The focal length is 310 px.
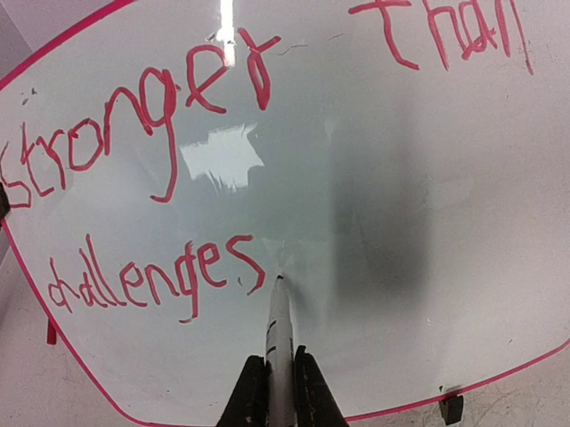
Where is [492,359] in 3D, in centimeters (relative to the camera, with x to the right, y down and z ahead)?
(15.8, 10.8, 17.1)

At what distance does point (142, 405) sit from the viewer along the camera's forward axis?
0.21 m

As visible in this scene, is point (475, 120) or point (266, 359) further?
point (475, 120)

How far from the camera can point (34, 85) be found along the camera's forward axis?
0.411 ft

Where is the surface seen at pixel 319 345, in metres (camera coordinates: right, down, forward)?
(0.024, 0.077, 0.168)

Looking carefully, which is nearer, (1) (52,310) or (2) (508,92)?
(2) (508,92)

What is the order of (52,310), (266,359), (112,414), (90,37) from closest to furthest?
(266,359)
(90,37)
(52,310)
(112,414)

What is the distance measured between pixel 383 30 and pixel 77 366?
45.0cm

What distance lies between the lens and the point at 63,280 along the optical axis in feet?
0.55

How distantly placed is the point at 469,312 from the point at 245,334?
0.14 m

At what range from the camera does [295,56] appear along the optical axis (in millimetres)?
118

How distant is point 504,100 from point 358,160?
0.271 feet

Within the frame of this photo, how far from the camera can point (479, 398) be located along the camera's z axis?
187mm

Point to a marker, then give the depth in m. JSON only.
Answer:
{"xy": [279, 328], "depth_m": 0.109}

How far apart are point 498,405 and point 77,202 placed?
345 millimetres

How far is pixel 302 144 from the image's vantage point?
13.0 cm

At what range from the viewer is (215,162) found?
0.14 m

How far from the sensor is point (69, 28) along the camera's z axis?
0.374 ft
